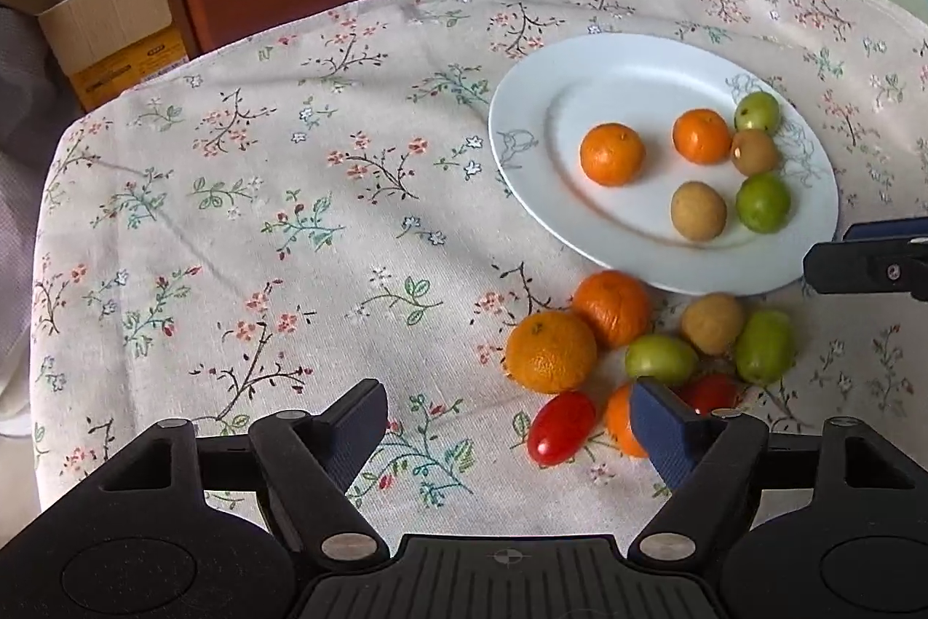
After a horizontal flip of the picture, which one should I tell a viewer is the leftmost, the red tomato at (563, 423) or the spotted green fruit at (757, 111)? The spotted green fruit.
To set a sponge in the opposite half of the image from the part of the white plate at (640, 81), should the robot put it in the left or right half? Left.
Gust hitting the cardboard box at (110, 35) on its outward-facing side: would it move right or left in the photo? Right.
To slide the cardboard box at (110, 35) away from the centre of the photo, which side of it should I push, right or left? Right.
Hit the white plate at (640, 81) from its left side, as seen in the image: would it move toward the picture's middle? No.
